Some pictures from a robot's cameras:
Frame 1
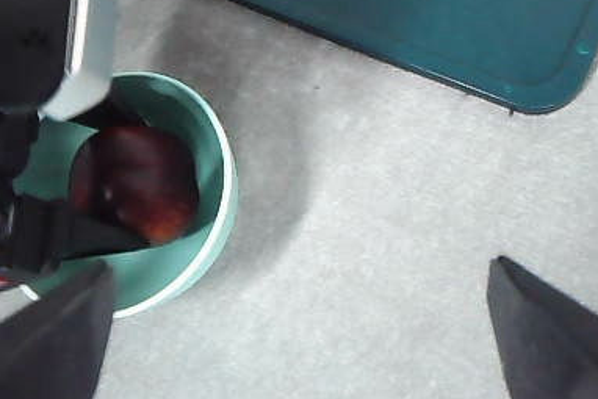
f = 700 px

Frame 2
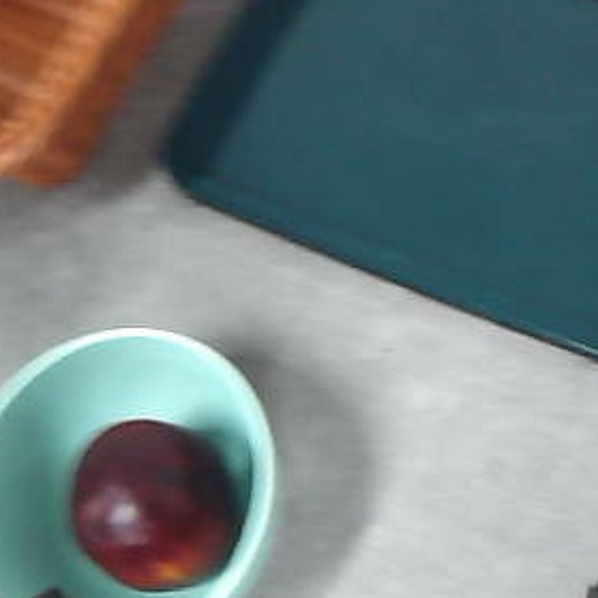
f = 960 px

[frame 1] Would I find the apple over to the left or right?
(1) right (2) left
2
